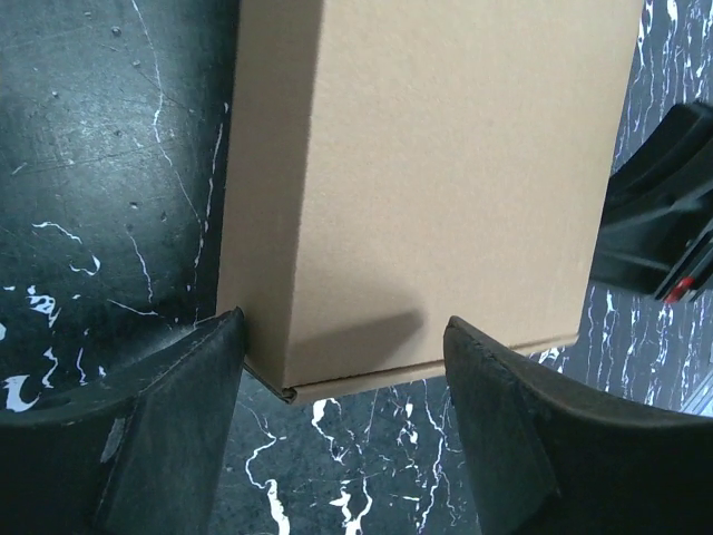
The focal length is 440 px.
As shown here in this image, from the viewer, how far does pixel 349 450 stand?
23.5cm

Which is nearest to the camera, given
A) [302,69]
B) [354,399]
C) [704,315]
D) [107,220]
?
[302,69]

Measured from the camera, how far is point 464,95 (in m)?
0.146

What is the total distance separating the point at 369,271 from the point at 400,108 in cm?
5.0

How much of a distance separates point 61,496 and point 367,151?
105mm

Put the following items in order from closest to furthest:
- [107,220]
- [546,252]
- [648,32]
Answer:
1. [107,220]
2. [546,252]
3. [648,32]

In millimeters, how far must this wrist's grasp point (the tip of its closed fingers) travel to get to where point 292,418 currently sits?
81

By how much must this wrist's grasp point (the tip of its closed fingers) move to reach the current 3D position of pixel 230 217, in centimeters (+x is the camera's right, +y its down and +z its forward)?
(-4.0, -3.7, 0.4)

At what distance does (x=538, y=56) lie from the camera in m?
0.165

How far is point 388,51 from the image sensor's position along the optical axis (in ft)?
0.408

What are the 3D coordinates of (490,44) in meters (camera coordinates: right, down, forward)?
(0.049, -0.077, 0.148)

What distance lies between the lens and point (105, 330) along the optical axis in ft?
0.491

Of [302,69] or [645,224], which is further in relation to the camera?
[645,224]

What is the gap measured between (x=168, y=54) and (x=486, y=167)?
4.64 inches

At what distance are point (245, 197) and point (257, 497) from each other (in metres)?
0.144

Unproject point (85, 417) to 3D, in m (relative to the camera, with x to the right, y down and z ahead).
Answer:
(-0.038, 0.021, 0.062)

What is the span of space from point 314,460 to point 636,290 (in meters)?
0.214

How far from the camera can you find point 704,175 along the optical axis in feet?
0.712

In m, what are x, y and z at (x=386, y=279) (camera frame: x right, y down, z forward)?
(0.012, 0.003, 0.142)

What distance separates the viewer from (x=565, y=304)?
0.721 feet

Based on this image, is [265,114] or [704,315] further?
[704,315]

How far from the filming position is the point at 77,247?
5.53 inches

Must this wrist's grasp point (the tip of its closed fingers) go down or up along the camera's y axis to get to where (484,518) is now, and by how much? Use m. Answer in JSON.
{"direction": "down", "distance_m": 0.041}

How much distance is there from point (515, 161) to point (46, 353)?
18.1 centimetres

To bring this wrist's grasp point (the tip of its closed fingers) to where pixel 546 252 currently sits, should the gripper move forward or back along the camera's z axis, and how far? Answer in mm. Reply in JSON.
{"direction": "forward", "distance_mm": 49}

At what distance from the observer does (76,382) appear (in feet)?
0.483
